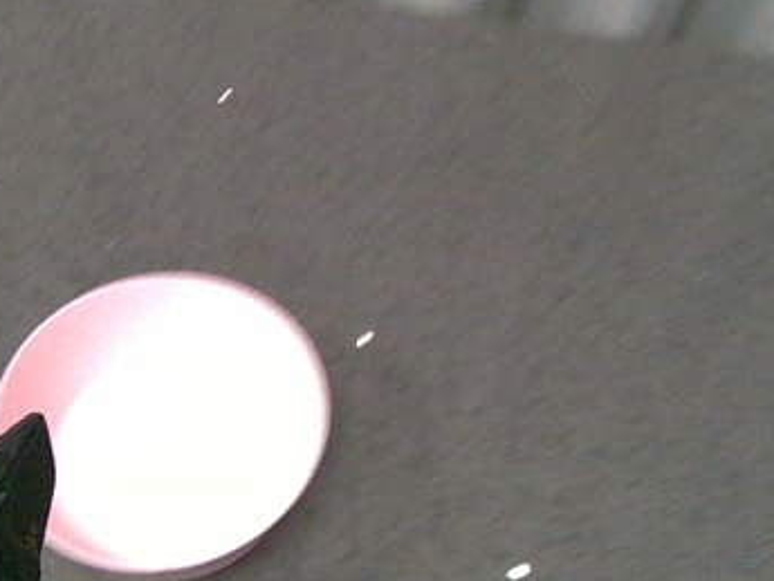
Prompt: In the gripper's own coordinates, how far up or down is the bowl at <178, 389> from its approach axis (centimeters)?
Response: Move the gripper 18.2 cm down.

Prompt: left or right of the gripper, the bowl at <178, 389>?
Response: left

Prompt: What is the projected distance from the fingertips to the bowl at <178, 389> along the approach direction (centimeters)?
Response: The bowl at <178, 389>: 22.8 cm.

